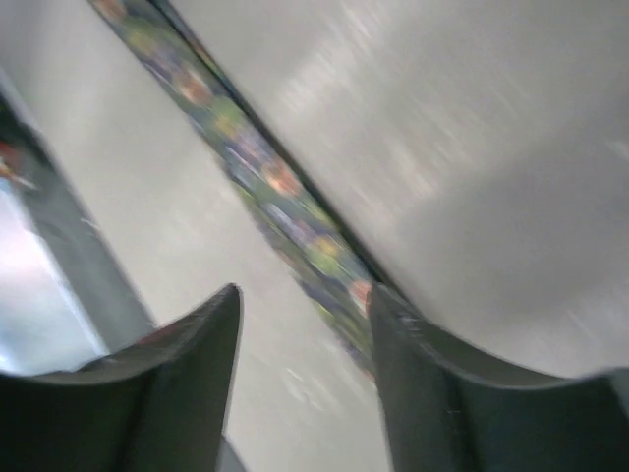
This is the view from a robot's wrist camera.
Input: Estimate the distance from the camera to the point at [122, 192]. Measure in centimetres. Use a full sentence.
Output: The picture puts the point at [122, 192] at a depth of 35.1 centimetres.
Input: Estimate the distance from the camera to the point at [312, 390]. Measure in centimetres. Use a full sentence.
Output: The picture puts the point at [312, 390] at a depth of 28.5 centimetres.
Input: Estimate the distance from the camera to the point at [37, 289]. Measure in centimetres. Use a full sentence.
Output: The picture puts the point at [37, 289] at a depth of 50.9 centimetres.
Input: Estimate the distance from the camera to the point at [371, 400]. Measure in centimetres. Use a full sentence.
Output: The picture puts the point at [371, 400] at a depth of 25.6 centimetres.
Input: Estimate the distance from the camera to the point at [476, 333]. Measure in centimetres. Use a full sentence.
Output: The picture puts the point at [476, 333] at a depth of 20.4 centimetres.
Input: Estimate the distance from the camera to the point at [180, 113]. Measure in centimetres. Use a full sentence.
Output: The picture puts the point at [180, 113] at a depth of 28.2 centimetres.
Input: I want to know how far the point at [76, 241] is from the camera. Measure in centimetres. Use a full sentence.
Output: The camera is separated from the point at [76, 241] by 41.6 centimetres.
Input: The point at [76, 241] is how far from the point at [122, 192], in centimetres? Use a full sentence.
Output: The real-world distance between the point at [122, 192] and the point at [76, 241] is approximately 11.5 centimetres.
